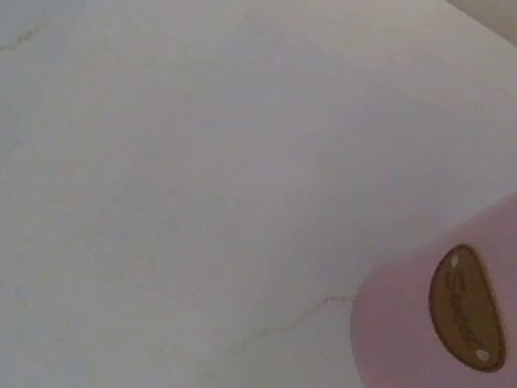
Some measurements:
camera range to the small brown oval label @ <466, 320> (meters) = 0.330
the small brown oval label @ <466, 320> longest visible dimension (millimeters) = 53
